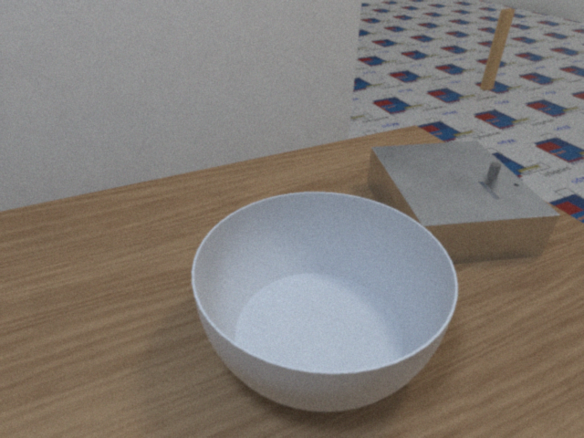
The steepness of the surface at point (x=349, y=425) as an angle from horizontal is 0°.
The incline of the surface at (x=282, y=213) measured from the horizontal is 86°.
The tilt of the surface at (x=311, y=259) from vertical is 33°.
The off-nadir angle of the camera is 54°.
